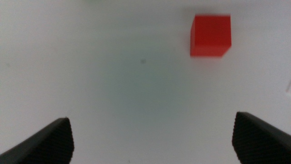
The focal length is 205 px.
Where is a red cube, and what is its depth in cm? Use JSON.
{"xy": [210, 35], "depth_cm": 28.1}
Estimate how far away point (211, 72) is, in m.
0.330
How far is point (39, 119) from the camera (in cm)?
34.3
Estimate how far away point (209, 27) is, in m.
0.283
